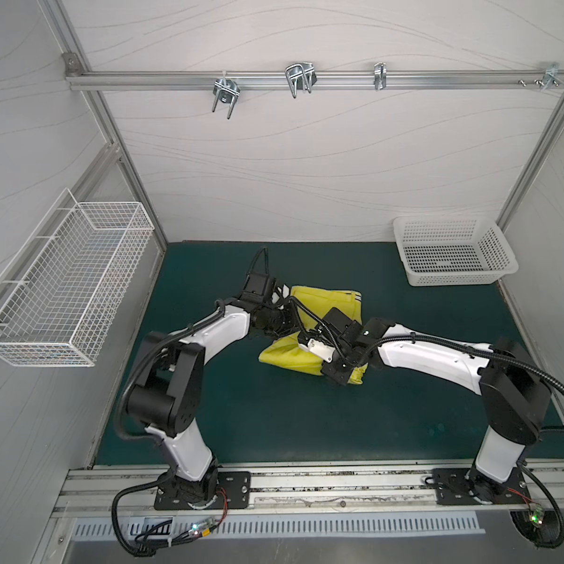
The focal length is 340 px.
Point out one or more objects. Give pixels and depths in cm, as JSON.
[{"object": "white slotted vent strip", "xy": [304, 527], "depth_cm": 71.6}, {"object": "aluminium base rail", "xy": [277, 487], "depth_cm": 76.5}, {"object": "white plastic perforated basket", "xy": [465, 250], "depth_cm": 122.0}]
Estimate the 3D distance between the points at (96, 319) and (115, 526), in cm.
42.9
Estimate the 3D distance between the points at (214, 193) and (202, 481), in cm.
80.9
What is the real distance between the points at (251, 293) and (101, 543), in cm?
58.9
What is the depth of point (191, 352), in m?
0.49
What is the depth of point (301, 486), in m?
0.76
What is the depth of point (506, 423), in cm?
47.8
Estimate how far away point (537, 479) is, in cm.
72.9
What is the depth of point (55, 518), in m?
0.73
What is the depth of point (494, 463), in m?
0.61
